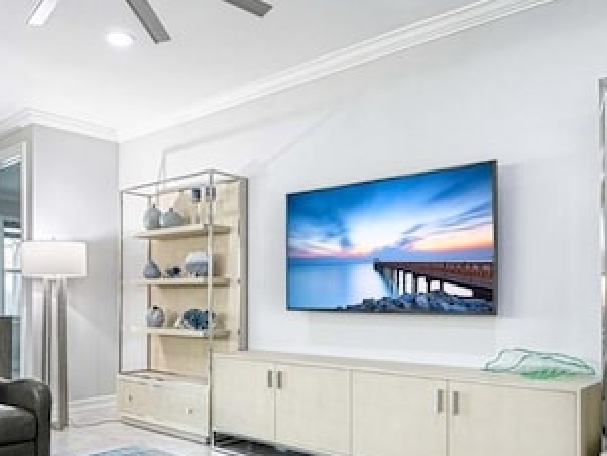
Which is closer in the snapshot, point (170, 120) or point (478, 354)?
point (478, 354)

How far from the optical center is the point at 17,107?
4.98 metres

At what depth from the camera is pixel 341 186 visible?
396 centimetres

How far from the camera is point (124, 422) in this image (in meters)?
4.79

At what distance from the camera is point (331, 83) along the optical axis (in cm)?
419

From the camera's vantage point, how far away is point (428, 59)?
374 cm

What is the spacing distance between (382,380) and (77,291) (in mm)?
3178

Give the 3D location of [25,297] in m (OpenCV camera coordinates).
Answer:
(-2.52, 0.63, 5.18)

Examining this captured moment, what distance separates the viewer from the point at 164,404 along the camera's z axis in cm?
445

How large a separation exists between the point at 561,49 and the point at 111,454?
359cm

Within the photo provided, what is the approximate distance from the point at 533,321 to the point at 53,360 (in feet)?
12.0

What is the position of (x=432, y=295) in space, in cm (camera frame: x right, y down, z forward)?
(73, 40, 353)

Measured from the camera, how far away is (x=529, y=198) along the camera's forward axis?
3303mm

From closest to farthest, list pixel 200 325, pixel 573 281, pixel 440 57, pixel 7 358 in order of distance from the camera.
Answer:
pixel 573 281 < pixel 440 57 < pixel 200 325 < pixel 7 358

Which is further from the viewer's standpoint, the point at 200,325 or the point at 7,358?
the point at 7,358

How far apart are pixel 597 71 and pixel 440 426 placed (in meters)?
1.91

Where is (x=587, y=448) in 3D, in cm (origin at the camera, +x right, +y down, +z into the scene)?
(124, 98, 269)

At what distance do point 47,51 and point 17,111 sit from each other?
4.80 ft

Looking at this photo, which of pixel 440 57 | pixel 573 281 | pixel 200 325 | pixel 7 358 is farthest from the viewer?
pixel 7 358

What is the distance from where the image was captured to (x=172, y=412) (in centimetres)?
438

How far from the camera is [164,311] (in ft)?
16.6

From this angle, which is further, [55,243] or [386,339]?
[55,243]

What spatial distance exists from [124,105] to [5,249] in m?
1.94
